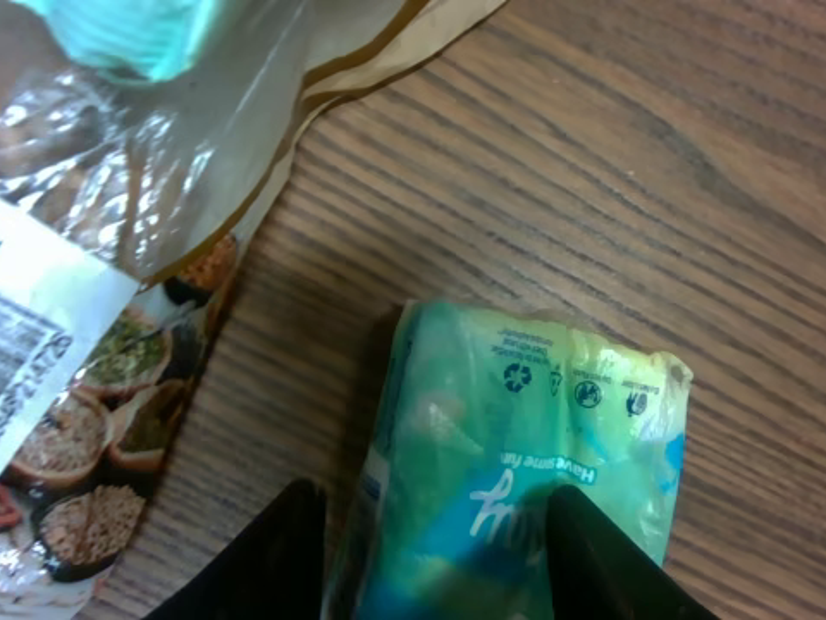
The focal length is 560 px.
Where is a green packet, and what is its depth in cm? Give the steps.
Location: (527, 407)
Endpoints: (369, 456), (672, 513)
Span in pixels = √((672 - 369)² + (513 - 456)²) = 308 px
True span ≈ 5.2 cm
Distance from the camera = focal length · true span / span in pixels = 560 · 5.2 / 308 = 9.5 cm
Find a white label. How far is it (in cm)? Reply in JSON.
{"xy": [18, 300], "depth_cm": 7.6}
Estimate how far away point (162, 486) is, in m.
0.108
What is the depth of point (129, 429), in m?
0.092
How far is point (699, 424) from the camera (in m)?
0.120
